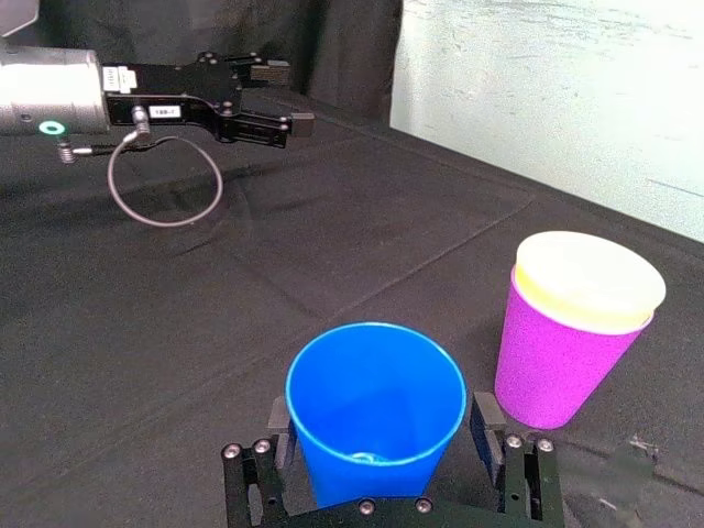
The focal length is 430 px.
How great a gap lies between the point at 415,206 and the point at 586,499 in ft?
0.994

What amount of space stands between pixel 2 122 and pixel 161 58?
49.5cm

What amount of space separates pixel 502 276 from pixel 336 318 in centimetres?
14.3

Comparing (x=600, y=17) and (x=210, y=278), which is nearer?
(x=210, y=278)

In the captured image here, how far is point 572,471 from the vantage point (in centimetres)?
21.6

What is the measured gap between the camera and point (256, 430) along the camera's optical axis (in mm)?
229

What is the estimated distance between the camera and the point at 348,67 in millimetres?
845

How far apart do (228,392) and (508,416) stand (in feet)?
0.523

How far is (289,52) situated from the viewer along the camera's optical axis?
789 mm

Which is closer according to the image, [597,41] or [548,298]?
[548,298]

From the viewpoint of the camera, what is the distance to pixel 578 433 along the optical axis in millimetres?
233

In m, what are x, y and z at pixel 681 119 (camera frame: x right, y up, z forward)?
(0.445, 0.208, 0.588)

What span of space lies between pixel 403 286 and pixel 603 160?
532 millimetres

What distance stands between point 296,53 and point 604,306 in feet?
2.572

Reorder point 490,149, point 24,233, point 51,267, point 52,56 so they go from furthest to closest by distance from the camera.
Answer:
point 490,149, point 24,233, point 51,267, point 52,56

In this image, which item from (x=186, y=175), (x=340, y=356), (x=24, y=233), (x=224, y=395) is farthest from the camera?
(x=186, y=175)

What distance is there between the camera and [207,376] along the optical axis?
0.258 metres

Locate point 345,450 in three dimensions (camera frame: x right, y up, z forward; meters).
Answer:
(-0.005, -0.089, 0.214)

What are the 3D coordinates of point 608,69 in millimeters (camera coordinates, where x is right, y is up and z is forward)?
(374, 298, 635)

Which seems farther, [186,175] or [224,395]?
[186,175]

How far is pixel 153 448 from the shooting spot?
21.9cm

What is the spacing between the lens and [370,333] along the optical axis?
0.593ft

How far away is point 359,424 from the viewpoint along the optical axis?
0.681 ft
